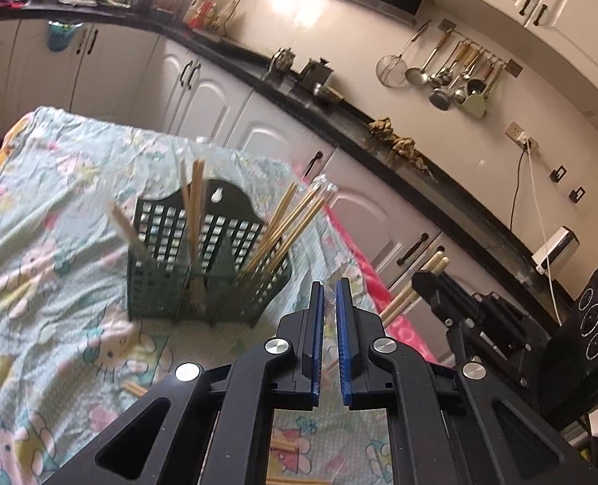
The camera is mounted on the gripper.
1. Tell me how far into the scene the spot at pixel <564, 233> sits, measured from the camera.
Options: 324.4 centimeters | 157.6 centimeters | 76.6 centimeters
76.6 centimeters
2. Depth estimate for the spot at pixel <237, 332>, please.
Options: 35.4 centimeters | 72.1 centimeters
35.4 centimeters
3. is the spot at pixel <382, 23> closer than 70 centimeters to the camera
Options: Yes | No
No
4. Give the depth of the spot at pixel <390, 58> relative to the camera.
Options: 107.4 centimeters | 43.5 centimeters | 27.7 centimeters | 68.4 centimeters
107.4 centimeters
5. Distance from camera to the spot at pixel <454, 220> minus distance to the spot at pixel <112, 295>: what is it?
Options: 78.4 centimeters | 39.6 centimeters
39.6 centimeters
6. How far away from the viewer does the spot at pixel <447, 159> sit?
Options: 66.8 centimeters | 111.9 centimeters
111.9 centimeters
